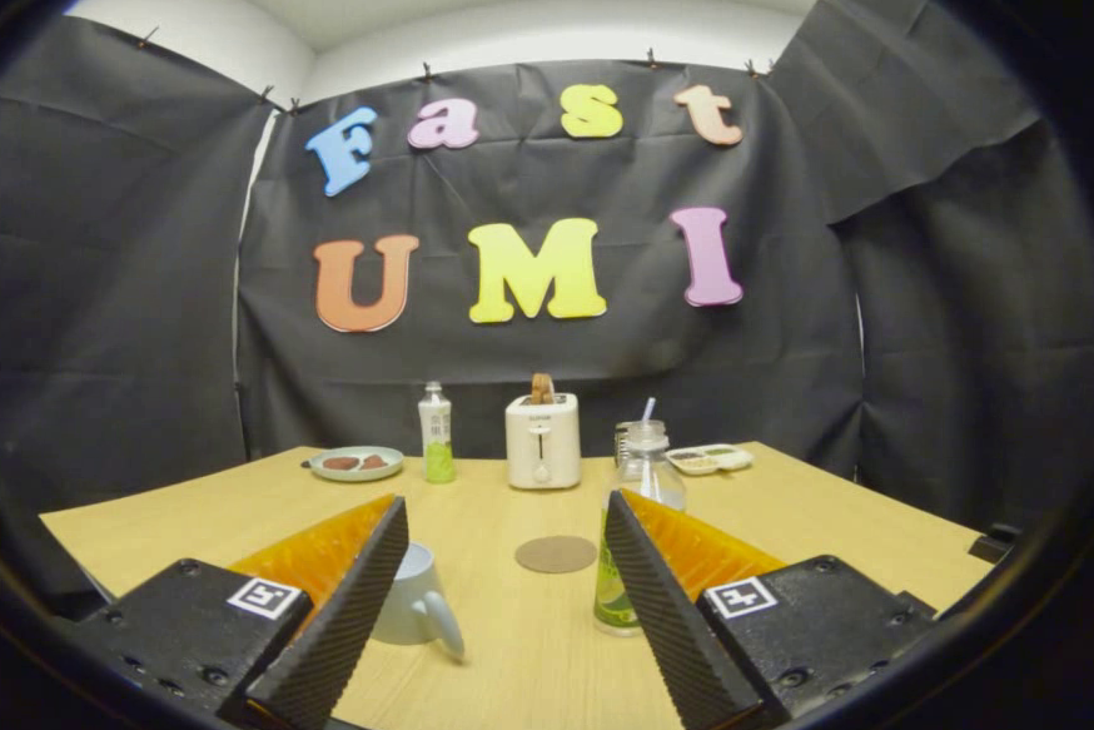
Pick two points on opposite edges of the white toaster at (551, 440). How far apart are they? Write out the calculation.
Real size ≈ 12.1 cm
Edges: (505, 443), (578, 439)
Apparent size = √((578 − 505)² + (443 − 439)²) = 73 px
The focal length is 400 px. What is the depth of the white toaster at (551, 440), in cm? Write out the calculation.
Depth = focal length × real size / apparent size = 400 × 12.1 / 73 = 66.3 cm
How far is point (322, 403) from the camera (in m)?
0.979
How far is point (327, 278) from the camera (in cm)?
103.4
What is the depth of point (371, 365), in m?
0.988
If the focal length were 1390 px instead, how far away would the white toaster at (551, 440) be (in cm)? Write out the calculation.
Depth = focal length × real size / apparent size = 1390 × 12.1 / 73 = 230.4 cm
